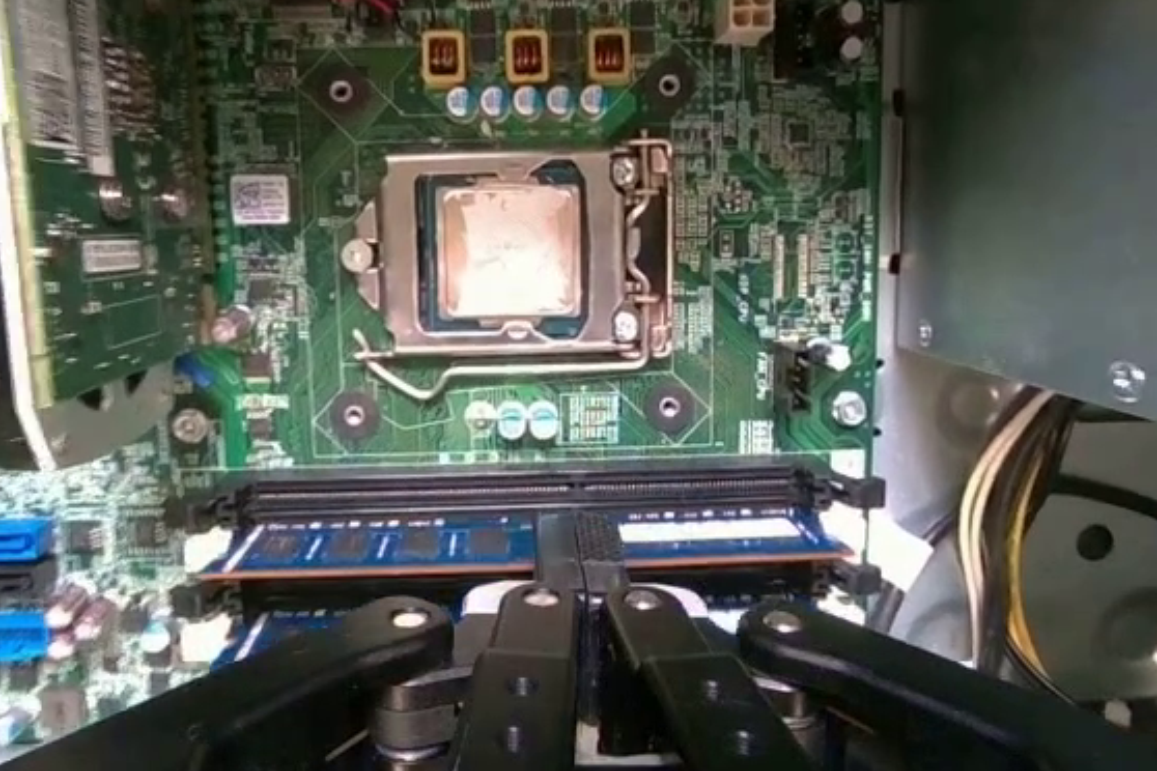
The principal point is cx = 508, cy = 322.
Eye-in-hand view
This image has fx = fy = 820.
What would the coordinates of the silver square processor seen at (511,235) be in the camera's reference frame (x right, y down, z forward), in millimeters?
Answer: (0, -20, 187)
